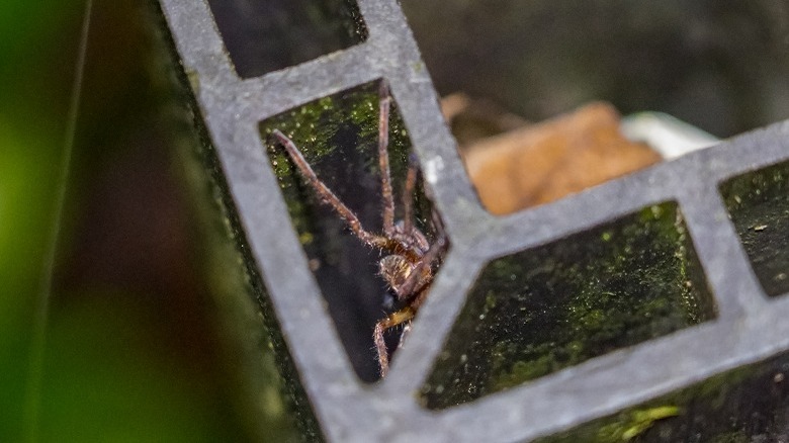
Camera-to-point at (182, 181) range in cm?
24
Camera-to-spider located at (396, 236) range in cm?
24
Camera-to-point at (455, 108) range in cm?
33
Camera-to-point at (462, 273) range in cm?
18
